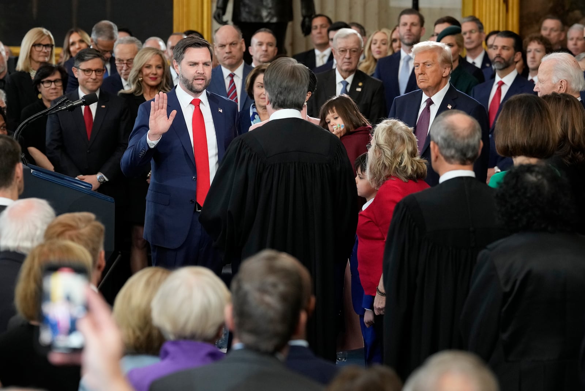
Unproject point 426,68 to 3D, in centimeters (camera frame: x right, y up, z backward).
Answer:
(89, 84, -1090)

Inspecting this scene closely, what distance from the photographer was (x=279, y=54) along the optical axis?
1831cm

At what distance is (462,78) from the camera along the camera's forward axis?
15.1 m

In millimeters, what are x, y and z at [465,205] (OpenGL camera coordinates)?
(690, -39, -6574)

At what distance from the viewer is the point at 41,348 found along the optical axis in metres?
3.93

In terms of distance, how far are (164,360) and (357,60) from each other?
966cm

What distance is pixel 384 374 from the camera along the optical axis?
12.0 feet

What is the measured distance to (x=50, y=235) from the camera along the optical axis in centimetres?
598

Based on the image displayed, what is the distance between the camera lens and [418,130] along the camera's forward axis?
1106cm

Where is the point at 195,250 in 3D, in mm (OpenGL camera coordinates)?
(-554, -315, -9352)

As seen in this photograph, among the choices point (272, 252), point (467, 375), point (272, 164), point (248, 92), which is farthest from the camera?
point (248, 92)

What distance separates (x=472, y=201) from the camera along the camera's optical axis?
21.7 feet

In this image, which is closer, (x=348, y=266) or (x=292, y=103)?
(x=292, y=103)

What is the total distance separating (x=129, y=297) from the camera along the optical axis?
4961 mm

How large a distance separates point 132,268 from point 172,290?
322 inches

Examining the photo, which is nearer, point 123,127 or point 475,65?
point 123,127

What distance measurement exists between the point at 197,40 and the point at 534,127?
271 centimetres

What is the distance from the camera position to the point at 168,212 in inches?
365

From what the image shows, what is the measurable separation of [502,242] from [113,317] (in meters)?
1.68

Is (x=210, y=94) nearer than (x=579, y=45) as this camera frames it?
Yes

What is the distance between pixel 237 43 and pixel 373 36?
358 cm

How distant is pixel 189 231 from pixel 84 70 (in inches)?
149

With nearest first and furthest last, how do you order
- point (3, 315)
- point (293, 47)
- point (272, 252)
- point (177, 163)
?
point (272, 252), point (3, 315), point (177, 163), point (293, 47)
